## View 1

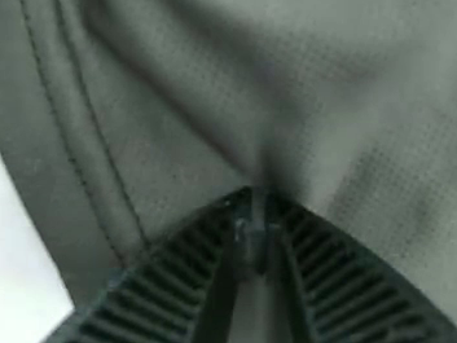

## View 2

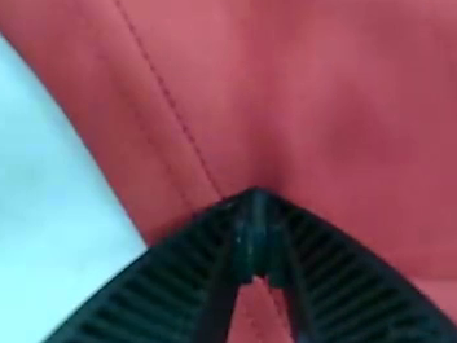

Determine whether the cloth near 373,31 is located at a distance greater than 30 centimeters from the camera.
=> no
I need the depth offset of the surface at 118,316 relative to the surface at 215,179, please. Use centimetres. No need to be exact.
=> -3 centimeters
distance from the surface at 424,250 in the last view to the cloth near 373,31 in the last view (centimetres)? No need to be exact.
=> 5 centimeters
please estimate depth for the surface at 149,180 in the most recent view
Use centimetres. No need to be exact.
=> 12 centimeters
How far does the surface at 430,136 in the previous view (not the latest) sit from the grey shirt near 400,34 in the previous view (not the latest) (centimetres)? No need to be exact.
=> 2 centimeters
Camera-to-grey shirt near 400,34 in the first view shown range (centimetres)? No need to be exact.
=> 11 centimeters
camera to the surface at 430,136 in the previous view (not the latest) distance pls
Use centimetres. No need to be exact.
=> 12 centimeters
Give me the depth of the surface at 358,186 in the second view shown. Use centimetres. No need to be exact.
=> 13 centimeters
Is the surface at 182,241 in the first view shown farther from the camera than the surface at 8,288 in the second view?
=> no
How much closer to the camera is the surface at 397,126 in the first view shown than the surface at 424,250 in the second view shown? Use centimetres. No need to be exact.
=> 2 centimeters
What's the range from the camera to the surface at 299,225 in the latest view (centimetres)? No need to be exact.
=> 12 centimeters
